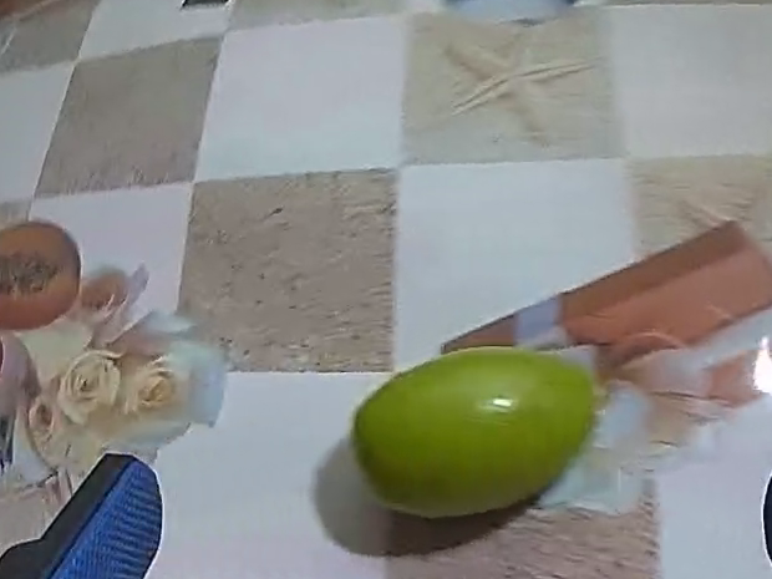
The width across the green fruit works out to 3.6 cm.
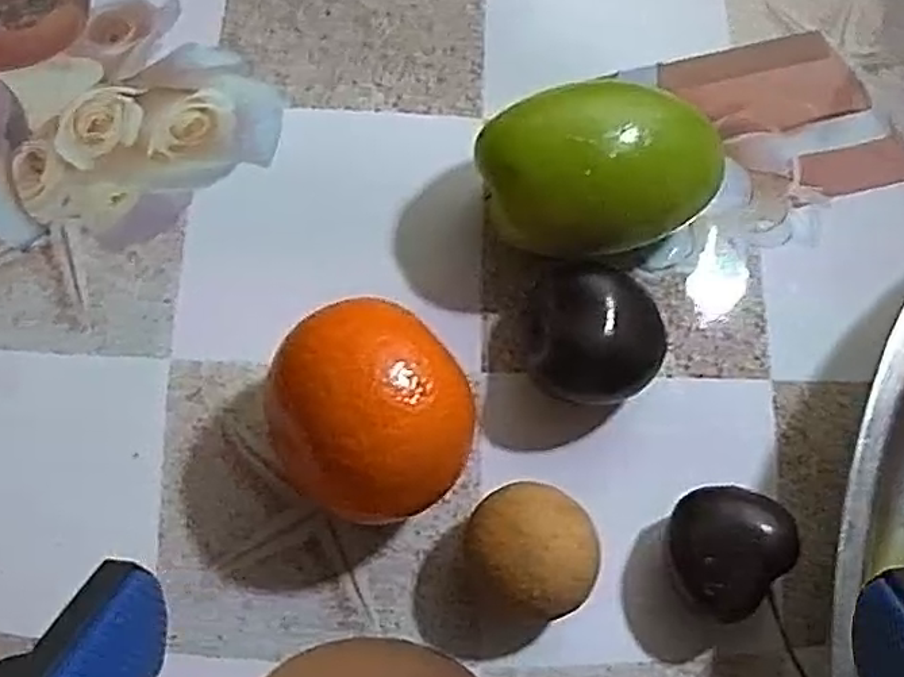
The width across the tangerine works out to 3.7 cm.
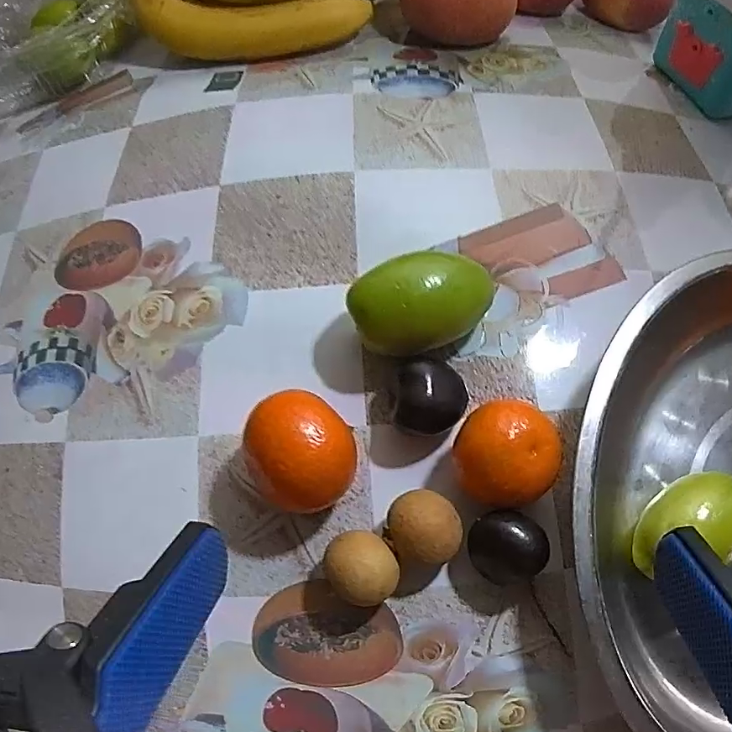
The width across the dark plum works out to 2.7 cm.
